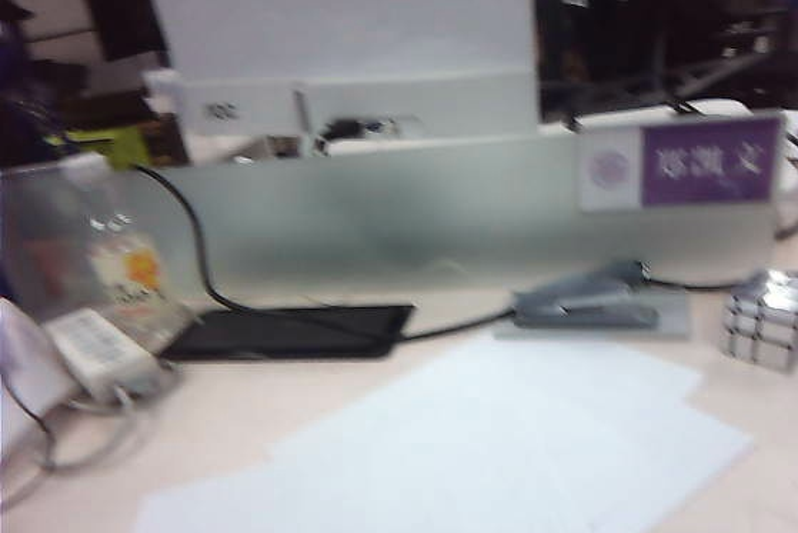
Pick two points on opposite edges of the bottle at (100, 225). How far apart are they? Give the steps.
True size ≈ 21.0 cm
Edges: (67, 159), (161, 347)
Size in the image = √((161 - 67)² + (347 - 159)²) = 210 px
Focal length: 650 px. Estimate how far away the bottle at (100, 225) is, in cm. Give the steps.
Depth = focal length · true size / size in the image = 650 · 21.0 / 210 = 65.0 cm
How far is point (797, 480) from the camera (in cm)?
42.6
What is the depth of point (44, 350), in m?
0.638
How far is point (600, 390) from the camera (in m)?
0.539
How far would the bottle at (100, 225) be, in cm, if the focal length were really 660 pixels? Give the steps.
Depth = focal length · true size / size in the image = 660 · 21.0 / 210 = 66.0 cm
